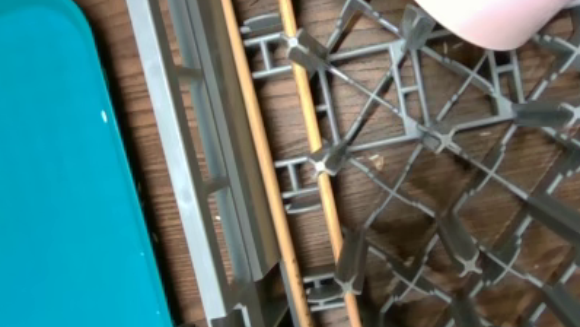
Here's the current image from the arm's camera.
So how far away from us is the spot at pixel x=9, y=189 in this picture in metres? Roughly is fine. Digits only.
Answer:
0.33
How far does the camera sit from the spot at pixel x=537, y=313 in metres? Roughly is fine. Digits only.
Answer:
0.26
If you measured straight from the spot at pixel x=502, y=191 to the spot at pixel x=398, y=110 with a ruler, what would you get in metres? Roughly is fine. Digits only.
Answer:
0.08
Camera-to-spot at pixel x=77, y=148 range in metres? Roughly is fine. Digits only.
Answer:
0.32
the depth at the spot at pixel x=398, y=110 in metres? Roughly is fine. Digits only.
Answer:
0.26
what is distance of the spot at pixel x=155, y=222 to the camera
Answer in metres. Roughly is fine. Digits only.
Answer:
0.31
At what distance from the camera does the spot at pixel x=356, y=181 appear in metres? Roughly is fine. Digits only.
Answer:
0.28
depth of the spot at pixel x=502, y=191
Answer in metres. Roughly is fine. Digits only.
Answer:
0.27
